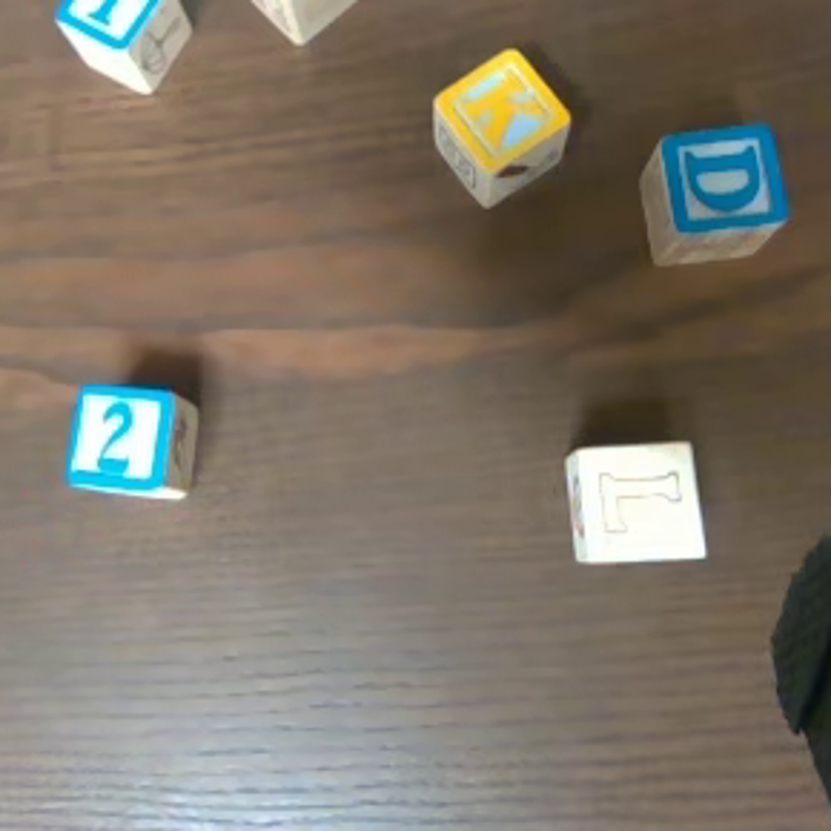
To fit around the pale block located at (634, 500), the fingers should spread 3.3 cm.
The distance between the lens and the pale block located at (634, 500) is 24.4 cm.
